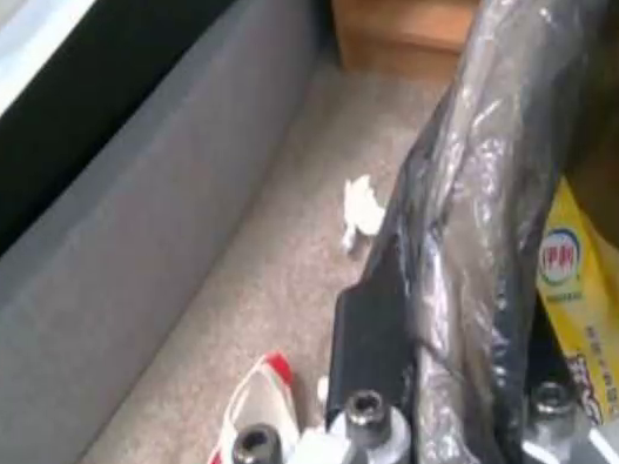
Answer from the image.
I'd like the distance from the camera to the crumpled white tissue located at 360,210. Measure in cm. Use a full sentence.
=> The crumpled white tissue located at 360,210 appears at a camera distance of 78.2 centimetres.
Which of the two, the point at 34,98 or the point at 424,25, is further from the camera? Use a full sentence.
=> Between the point at 34,98 and the point at 424,25, the object deeper in the scene is the point at 424,25.
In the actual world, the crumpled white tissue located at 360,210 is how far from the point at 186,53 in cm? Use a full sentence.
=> The point at 186,53 lies at a distance from the crumpled white tissue located at 360,210 of about 26.4 centimetres.
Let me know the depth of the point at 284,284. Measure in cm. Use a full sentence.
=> From the look of it, the point at 284,284 is 76.2 centimetres from the camera.
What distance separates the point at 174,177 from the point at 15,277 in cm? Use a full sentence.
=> Measured point to point, the point at 174,177 and the point at 15,277 are 19.3 centimetres apart.
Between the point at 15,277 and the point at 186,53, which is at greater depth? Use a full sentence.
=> Measured from the camera, the farther of the point at 15,277 and the point at 186,53 is the point at 186,53.
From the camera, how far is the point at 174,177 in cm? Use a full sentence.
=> The range from the camera to the point at 174,177 is 72.4 centimetres.
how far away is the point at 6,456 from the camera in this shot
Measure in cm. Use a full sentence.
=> From the viewpoint of this photo, the point at 6,456 is 63.1 centimetres away.
